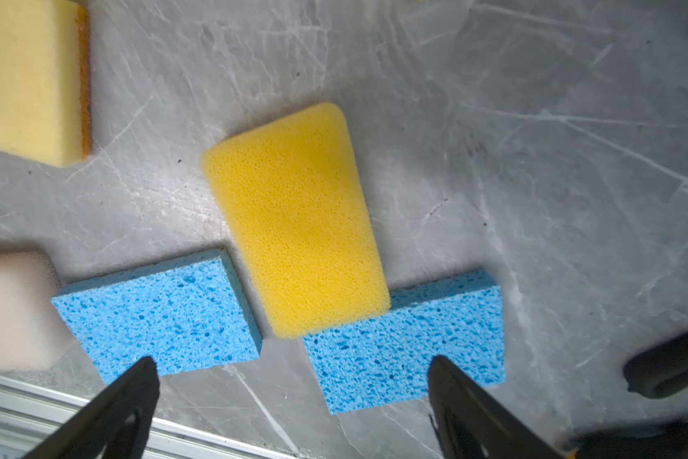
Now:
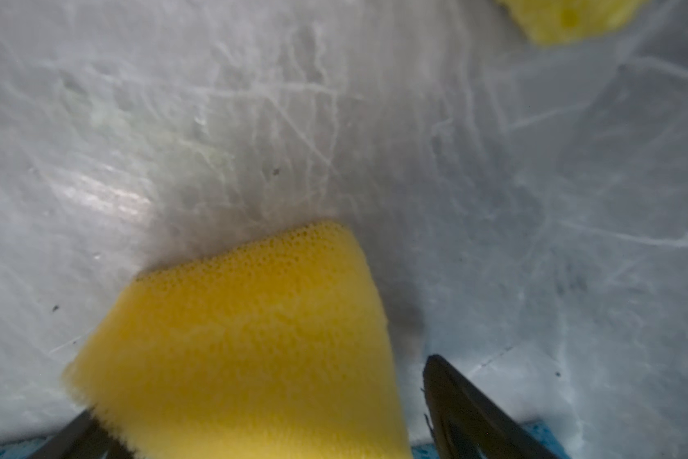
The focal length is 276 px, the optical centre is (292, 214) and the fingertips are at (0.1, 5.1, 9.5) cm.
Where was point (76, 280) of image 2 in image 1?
[192, 142]
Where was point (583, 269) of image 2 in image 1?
[481, 137]
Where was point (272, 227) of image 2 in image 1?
[295, 107]
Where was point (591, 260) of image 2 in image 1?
[485, 129]
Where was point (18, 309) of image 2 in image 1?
[160, 162]
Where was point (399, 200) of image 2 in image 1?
[363, 89]
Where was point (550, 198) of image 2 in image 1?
[449, 87]
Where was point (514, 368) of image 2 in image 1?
[453, 217]
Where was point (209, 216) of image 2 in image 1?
[263, 100]
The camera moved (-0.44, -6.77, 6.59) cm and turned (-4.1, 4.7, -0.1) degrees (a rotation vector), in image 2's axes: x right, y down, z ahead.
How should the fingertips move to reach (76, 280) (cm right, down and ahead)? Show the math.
Same point in image 1: (192, 142)
Lens distortion: small, but non-square pixels can throw off triangulation
Estimated depth ~ 8.3 cm
Right of the camera ~ -6.5 cm
Down from the camera ~ 1.8 cm
Offset = (right, down, depth) - fingertips = (-6.5, 1.8, 8.3) - (0.1, 5.1, 9.5) = (-6.6, -3.3, -1.2) cm
Between the fingers? no
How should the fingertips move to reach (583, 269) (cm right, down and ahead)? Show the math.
Same point in image 1: (481, 137)
Lens distortion: small
Corrected for the turn = (481, 137) rotated by (4.1, -4.7, 0.1) degrees = (453, 120)
Disparity in y = 120 - 269 = -149 px
Pixels from centre = 120 - 214 = -94 px
Depth = (focal length * move down - pixels from centre * move ahead) / disparity = (276 * (-6.77) - (-94) * 6.59) / (-149) = (-1868.52 - (-619.46)) / (-149) = -1249.06 / (-149) = 8.4 cm
Right of the camera = (x - centre x) * depth / focal length = (583 - 292) * 8.4 / 276 = 8.9 cm
Down from the camera = (y - centre y) * depth / focal length = (269 - 214) * 8.4 / 276 = 1.7 cm
Offset = (right, down, depth) - fingertips = (8.9, 1.7, 8.4) - (0.1, 5.1, 9.5) = (8.8, -3.4, -1.1) cm
Between the fingers? no
